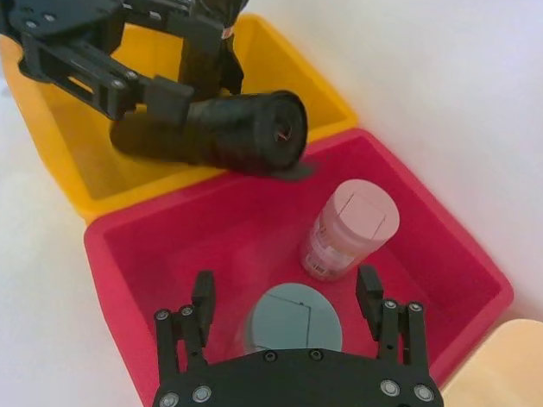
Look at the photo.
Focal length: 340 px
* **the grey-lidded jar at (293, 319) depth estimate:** 0.17 meters
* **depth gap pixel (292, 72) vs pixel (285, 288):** 0.16 meters
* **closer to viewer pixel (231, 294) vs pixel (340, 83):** pixel (231, 294)
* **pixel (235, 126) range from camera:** 0.18 meters
